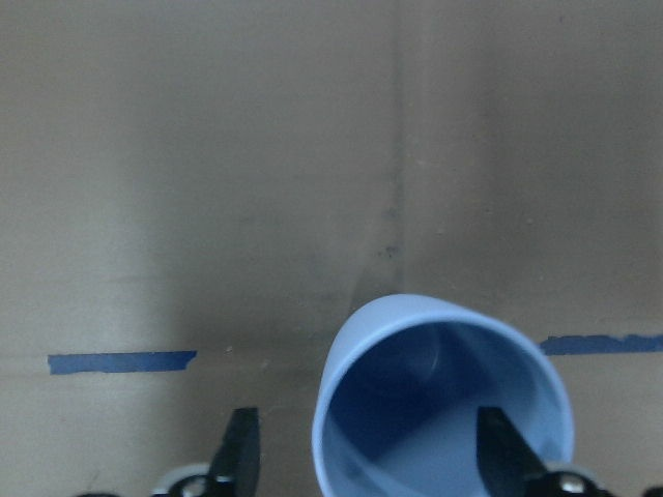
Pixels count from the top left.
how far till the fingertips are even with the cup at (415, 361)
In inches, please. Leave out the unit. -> 3.2
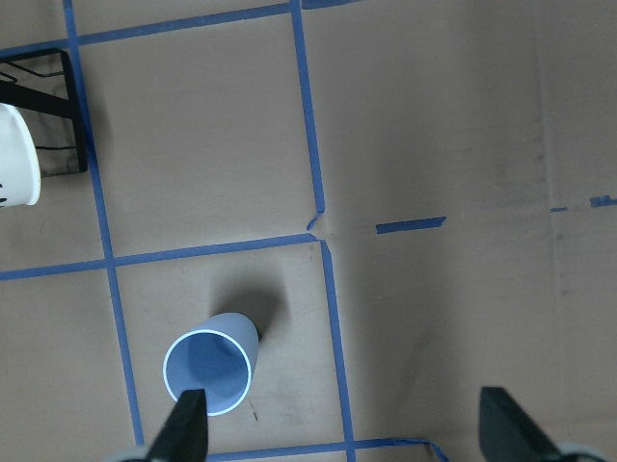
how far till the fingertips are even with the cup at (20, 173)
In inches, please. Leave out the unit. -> 8.9
